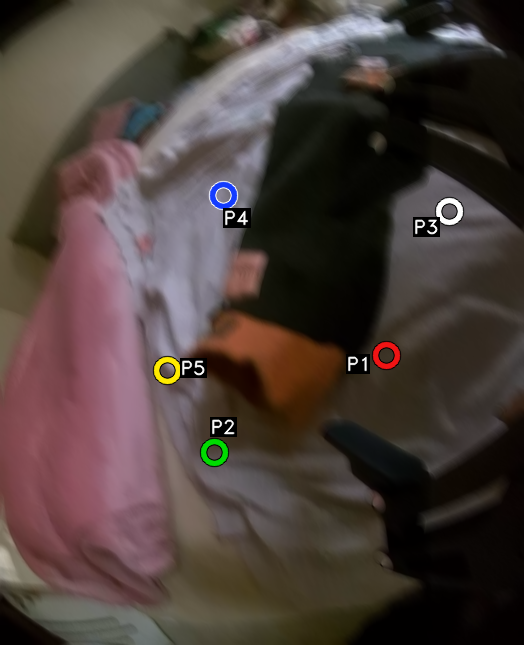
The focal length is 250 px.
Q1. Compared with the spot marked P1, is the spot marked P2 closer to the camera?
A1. no

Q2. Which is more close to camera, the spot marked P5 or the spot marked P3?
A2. spot marked P3

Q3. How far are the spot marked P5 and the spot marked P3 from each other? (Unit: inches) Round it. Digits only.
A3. 11

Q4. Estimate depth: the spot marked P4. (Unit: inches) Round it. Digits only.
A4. 11

